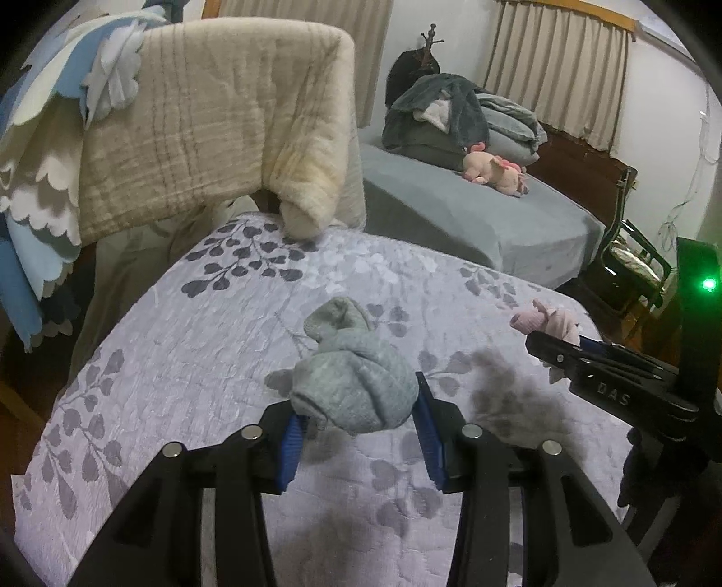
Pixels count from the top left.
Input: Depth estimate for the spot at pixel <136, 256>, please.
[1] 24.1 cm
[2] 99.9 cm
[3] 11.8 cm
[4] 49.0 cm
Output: [2] 99.9 cm
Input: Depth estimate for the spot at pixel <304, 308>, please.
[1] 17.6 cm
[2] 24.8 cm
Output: [2] 24.8 cm
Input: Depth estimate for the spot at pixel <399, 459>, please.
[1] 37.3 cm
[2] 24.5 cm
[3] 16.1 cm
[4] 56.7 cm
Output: [3] 16.1 cm
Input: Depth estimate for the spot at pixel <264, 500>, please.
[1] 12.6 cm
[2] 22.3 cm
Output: [1] 12.6 cm
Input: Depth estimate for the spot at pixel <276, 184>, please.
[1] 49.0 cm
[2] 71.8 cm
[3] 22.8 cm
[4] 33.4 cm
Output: [4] 33.4 cm
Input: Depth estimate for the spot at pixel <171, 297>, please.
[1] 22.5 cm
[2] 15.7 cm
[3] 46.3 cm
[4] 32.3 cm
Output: [1] 22.5 cm
